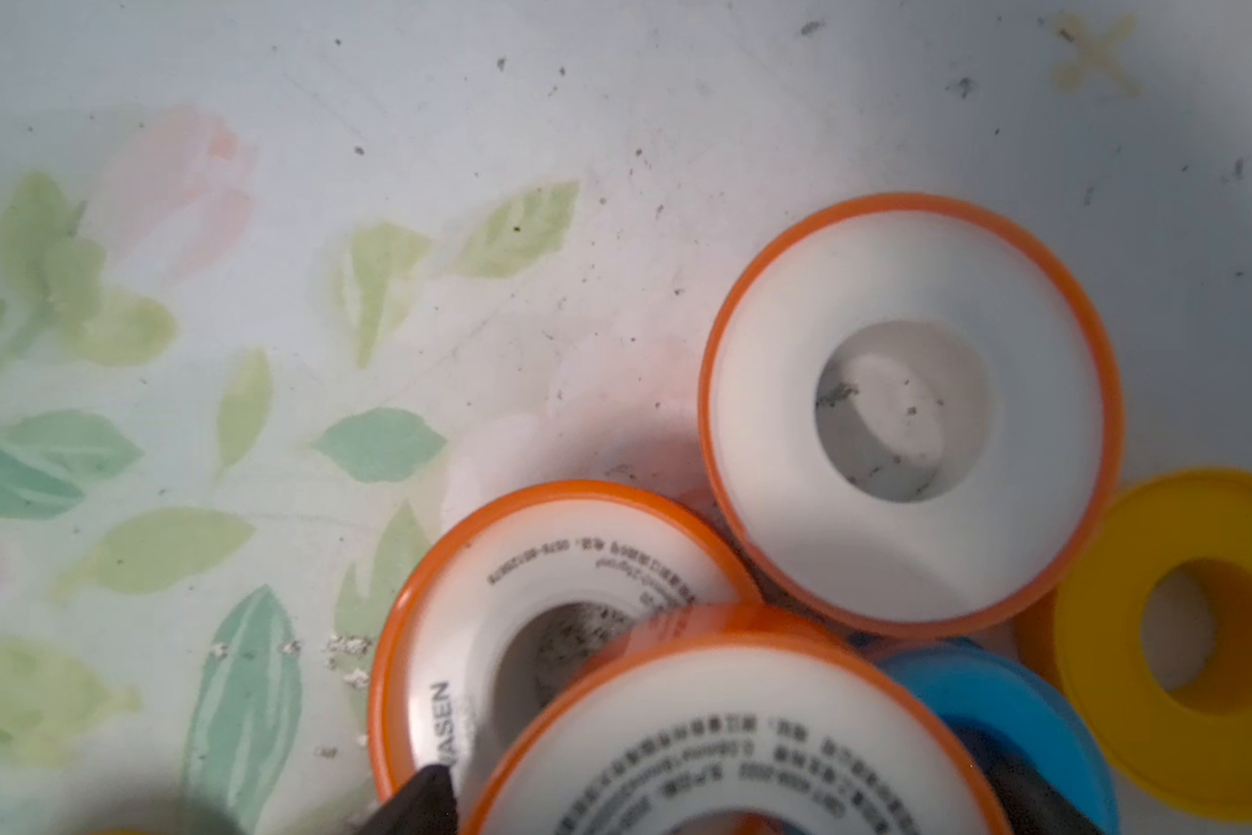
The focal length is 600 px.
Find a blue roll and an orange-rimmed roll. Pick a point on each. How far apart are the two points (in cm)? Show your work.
Blue roll: pixel (989, 697), depth ≈ 10.1 cm
Orange-rimmed roll: pixel (567, 560), depth ≈ 10.3 cm
Gap across the image ≈ 7.4 cm
Depth gap = 10.3 - 10.1 = 0.2 cm
Total distance = √(gap across the image² + depth gap²) = √(7.4² + 0.2²) = 7.4 cm
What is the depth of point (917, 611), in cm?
10.2
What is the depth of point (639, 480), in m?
0.129
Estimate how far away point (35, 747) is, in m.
0.127
